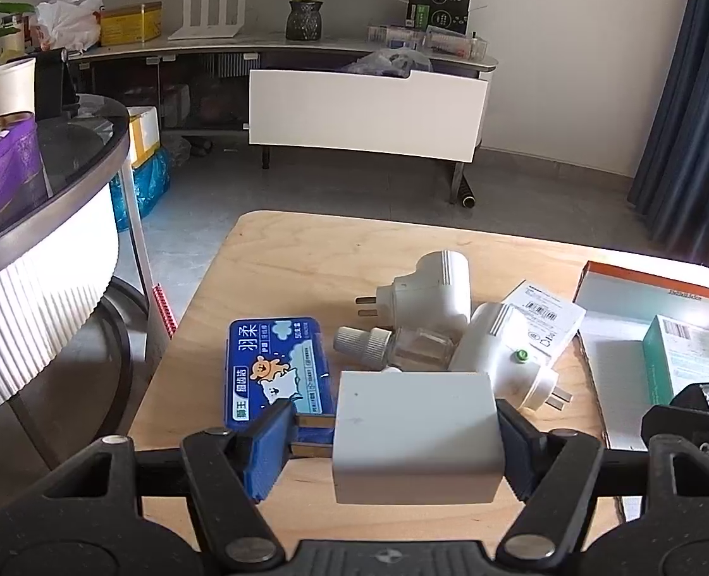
For the surface at <318, 487> versus the white charger at pixel <416, 437>, the deeper object is the surface at <318, 487>.
For the surface at <117, 334> versus the surface at <245, 289>, the deeper object is the surface at <117, 334>.
For the surface at <423, 208> versus the surface at <508, 349>, the deeper object is the surface at <423, 208>.
For the surface at <633, 416> versus the surface at <456, 134>, the deeper object is the surface at <456, 134>.
A string stretched from the surface at <633, 416> to the white charger at pixel <416, 437> would measure 0.24 meters.
